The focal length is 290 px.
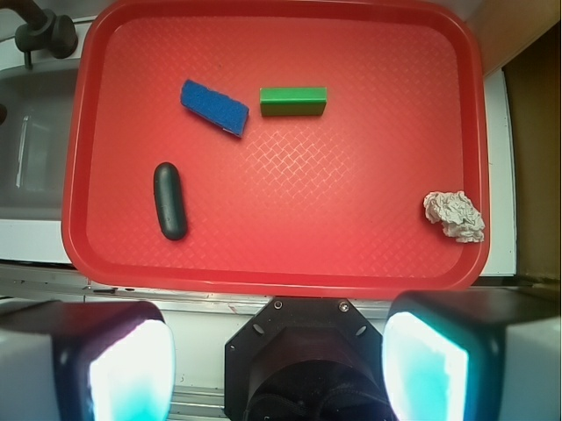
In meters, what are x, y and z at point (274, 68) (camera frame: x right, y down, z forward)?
(0.008, -0.152, 0.297)

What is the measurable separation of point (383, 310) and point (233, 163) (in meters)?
0.205

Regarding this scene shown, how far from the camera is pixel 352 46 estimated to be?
0.297 meters

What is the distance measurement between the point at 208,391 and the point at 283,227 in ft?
0.590

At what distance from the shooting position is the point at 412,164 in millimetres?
288

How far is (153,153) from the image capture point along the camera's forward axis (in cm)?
29.5

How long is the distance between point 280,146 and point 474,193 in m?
0.197

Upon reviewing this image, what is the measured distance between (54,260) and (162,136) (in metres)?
0.177

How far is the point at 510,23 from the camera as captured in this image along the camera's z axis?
0.751ft

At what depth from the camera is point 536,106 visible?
0.253 m

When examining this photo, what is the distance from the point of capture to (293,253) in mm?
284

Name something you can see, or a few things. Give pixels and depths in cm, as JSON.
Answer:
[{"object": "red tray", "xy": [281, 279], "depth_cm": 27.6}]

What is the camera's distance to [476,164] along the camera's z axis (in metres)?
0.274

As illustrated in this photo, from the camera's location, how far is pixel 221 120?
0.916 ft

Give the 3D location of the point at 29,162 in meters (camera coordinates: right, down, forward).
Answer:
(-0.271, -0.059, 0.310)
